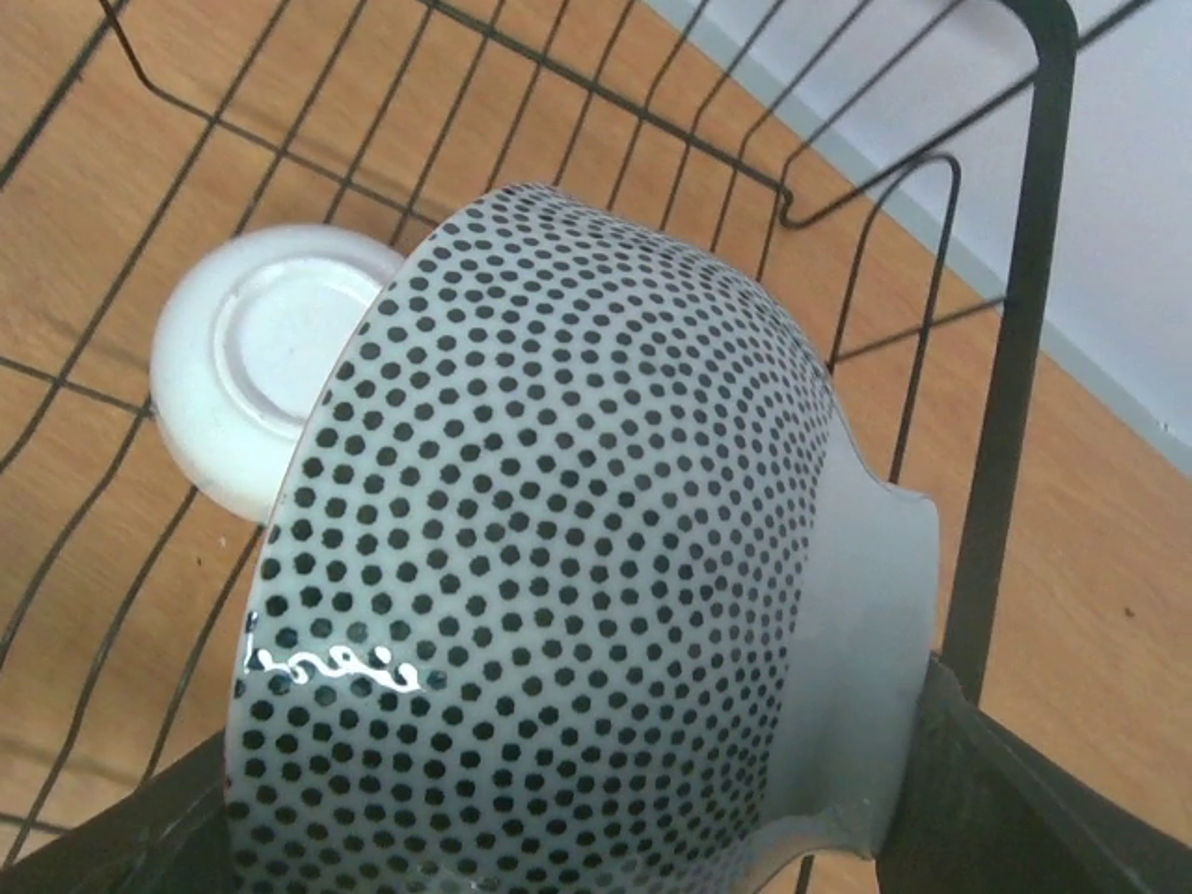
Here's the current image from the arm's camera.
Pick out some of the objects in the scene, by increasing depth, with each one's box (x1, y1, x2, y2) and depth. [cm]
small white bowl: [151, 224, 404, 523]; 22.5 cm
black wire dish rack: [0, 0, 1145, 868]; 32.4 cm

